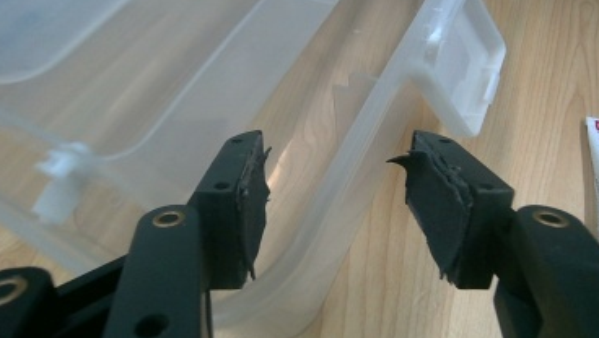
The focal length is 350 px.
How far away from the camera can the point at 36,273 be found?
6.3 centimetres

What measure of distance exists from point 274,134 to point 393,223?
0.100 metres

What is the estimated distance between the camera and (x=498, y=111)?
0.229m

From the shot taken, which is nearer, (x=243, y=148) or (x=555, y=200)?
(x=243, y=148)

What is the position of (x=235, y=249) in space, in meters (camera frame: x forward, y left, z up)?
(0.083, 0.015, -0.019)

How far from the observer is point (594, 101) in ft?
0.731

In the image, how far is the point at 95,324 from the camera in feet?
0.215

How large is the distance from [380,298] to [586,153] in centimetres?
15.3

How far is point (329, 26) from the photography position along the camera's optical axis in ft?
0.970

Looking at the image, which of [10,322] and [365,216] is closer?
[10,322]

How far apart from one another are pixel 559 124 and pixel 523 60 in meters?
0.060

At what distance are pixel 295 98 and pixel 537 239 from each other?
21.0cm

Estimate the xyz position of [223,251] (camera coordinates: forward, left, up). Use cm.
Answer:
(8.3, 1.8, -1.9)

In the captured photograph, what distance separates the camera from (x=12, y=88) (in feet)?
0.978

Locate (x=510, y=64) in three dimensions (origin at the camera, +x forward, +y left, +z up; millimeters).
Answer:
(248, -153, 76)

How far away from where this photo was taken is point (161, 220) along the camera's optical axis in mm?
78

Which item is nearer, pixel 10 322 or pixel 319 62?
pixel 10 322

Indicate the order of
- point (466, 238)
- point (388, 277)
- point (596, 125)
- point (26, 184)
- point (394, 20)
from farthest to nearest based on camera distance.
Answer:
1. point (394, 20)
2. point (26, 184)
3. point (596, 125)
4. point (388, 277)
5. point (466, 238)

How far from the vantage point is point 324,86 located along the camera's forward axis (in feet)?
0.854

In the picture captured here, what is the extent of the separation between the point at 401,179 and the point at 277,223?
0.079 meters

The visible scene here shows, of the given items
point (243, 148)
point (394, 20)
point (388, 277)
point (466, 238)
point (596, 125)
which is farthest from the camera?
point (394, 20)

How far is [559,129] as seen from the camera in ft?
0.707
